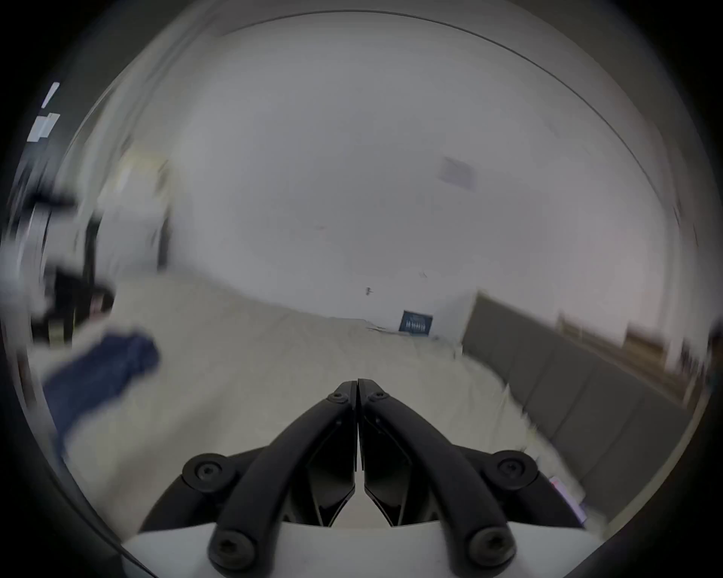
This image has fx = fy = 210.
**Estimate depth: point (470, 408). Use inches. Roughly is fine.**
Point (470, 408) sits about 19 inches away.

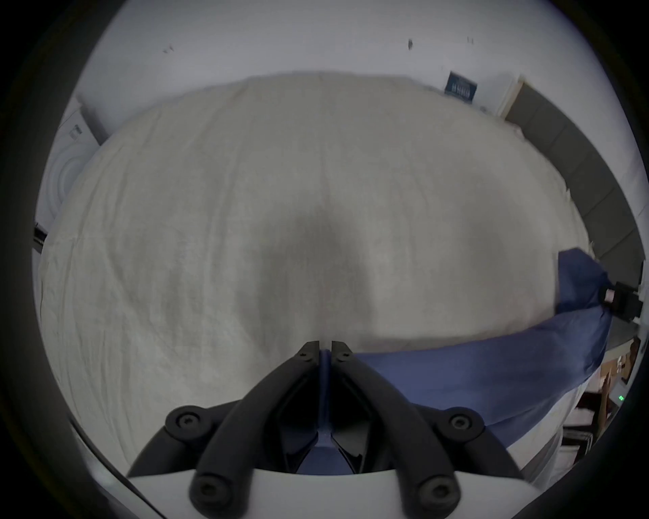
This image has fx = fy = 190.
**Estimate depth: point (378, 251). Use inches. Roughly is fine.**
Point (378, 251) sits about 7 inches away.

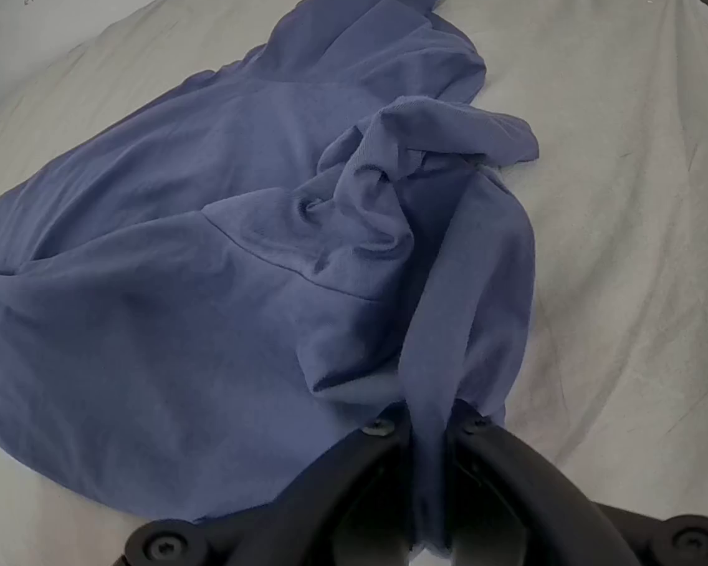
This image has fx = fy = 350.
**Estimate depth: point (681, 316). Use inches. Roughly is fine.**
Point (681, 316) sits about 5 inches away.

